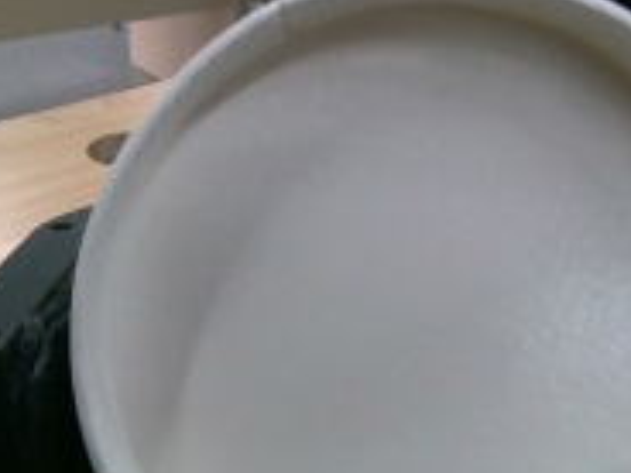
the spot at (125,1) depth (from camera): 180.2 centimetres
sensor-to-spot at (149,392) distance: 8.4 centimetres
distance camera to the spot at (337,245): 8.7 centimetres
depth reading for the spot at (49,299): 8.4 centimetres
